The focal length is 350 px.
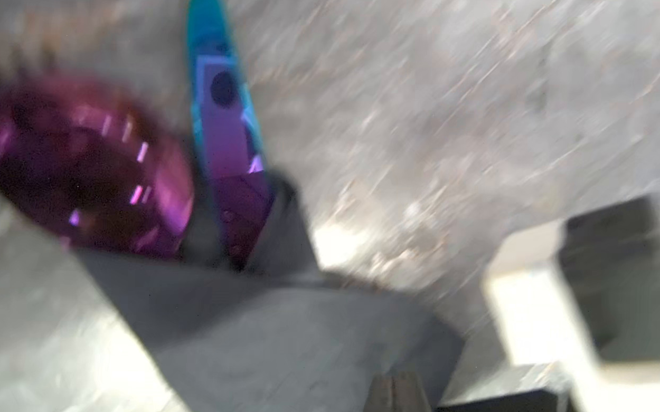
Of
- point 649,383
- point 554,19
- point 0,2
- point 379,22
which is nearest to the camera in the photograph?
point 649,383

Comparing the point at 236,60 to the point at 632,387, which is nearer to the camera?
the point at 632,387

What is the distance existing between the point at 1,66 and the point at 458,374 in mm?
209

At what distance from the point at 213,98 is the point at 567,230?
0.353 ft

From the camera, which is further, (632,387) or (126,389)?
(126,389)

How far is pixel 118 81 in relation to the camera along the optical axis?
0.11 metres

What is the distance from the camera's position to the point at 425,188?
0.497 ft

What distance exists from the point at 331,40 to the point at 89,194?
83mm

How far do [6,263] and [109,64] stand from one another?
0.195ft

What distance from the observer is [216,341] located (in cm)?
13.4

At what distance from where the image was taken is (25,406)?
0.13m

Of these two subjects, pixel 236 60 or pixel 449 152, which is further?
pixel 449 152

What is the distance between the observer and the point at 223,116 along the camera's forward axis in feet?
0.38

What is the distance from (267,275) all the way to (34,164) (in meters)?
0.07

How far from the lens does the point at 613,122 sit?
178 mm

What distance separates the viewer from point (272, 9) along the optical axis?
0.12m

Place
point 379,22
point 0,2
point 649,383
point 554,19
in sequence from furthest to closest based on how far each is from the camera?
point 554,19 → point 379,22 → point 0,2 → point 649,383

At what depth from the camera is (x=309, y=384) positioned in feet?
0.50

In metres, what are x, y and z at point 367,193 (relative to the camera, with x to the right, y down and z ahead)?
(0.016, -0.005, 0.144)

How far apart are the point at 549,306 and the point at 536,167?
0.353 feet

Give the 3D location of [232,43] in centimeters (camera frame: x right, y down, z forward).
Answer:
(-3.0, -4.8, 11.7)

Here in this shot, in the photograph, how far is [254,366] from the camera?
14.2 cm

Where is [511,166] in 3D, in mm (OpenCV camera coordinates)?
(90, -18, 163)
